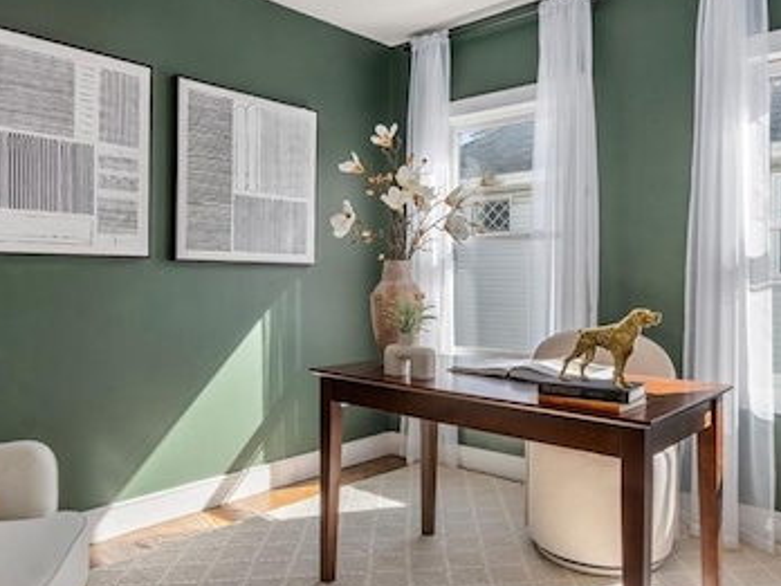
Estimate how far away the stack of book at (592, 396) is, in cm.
185.7
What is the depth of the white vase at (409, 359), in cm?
233.8
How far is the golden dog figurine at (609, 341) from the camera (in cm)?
191.6
